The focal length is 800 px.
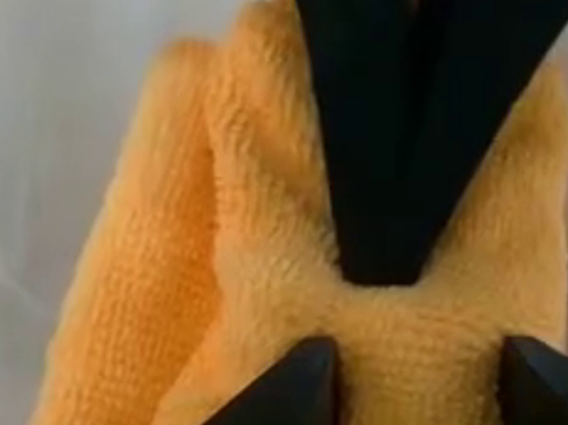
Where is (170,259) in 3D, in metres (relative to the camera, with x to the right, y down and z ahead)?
(-0.015, 0.007, 0.112)

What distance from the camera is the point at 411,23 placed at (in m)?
0.10

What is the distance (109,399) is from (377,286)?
38mm

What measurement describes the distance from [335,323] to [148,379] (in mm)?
26

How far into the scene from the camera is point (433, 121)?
3.79 inches

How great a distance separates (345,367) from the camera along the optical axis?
0.10 meters

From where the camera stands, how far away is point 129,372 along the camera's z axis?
0.10 m

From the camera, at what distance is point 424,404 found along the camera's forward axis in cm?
9.6

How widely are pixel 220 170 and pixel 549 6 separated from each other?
5.0cm

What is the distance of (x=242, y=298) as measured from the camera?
0.342 ft

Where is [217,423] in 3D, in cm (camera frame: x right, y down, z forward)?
(-0.6, 2.1, 7.8)

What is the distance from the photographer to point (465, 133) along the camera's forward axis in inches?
3.79

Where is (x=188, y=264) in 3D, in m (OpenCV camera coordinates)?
(-0.013, 0.007, 0.112)

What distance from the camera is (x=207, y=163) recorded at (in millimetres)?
119

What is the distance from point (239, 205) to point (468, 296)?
0.03 m

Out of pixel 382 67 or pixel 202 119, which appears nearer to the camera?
pixel 382 67

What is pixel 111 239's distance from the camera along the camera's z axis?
11.4 centimetres

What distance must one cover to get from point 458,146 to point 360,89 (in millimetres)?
14

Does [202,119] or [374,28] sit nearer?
[374,28]

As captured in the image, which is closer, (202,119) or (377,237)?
(377,237)
